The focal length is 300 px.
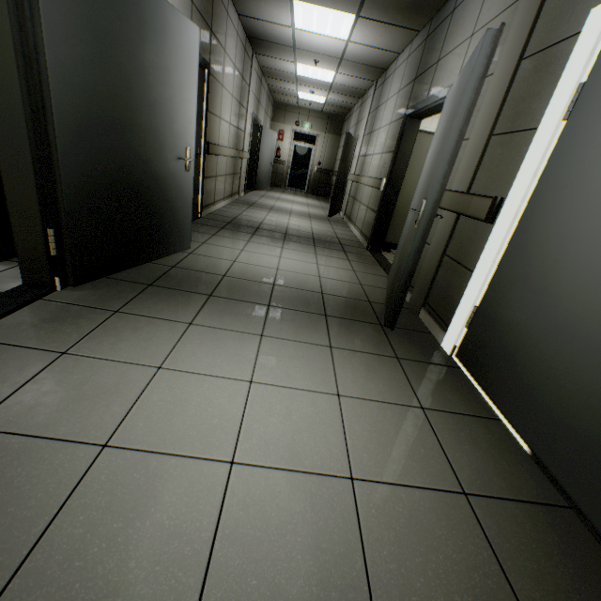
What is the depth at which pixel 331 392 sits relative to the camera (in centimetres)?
172

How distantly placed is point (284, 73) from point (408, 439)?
9.65 meters

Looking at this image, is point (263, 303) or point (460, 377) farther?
point (263, 303)

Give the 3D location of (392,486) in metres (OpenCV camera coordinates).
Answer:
(0.39, 0.78, 1.26)

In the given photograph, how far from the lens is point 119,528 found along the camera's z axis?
3.11 ft

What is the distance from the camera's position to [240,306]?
8.11ft

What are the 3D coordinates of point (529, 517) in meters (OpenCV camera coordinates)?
(0.95, 0.90, 1.25)

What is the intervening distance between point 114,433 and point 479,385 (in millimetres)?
2105

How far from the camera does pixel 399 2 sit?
12.9 feet

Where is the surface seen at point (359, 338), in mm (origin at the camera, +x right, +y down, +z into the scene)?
(461, 299, 2359)

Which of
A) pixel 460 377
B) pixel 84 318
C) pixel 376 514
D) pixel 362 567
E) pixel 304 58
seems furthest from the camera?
pixel 304 58

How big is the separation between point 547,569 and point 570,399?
0.70 m

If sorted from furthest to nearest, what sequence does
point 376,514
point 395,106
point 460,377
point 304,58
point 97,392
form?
point 304,58 > point 395,106 > point 460,377 > point 97,392 > point 376,514

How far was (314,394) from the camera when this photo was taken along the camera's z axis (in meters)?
1.67

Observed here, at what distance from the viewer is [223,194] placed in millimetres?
6547

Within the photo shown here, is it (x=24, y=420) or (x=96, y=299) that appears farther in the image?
(x=96, y=299)

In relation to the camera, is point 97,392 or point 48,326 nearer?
point 97,392

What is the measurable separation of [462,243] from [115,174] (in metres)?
2.78

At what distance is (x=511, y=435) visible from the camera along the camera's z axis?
168 cm

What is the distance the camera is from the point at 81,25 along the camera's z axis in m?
1.75

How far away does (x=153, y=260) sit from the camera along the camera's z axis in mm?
2916

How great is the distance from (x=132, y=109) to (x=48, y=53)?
62 cm

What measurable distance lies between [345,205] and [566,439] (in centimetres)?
787
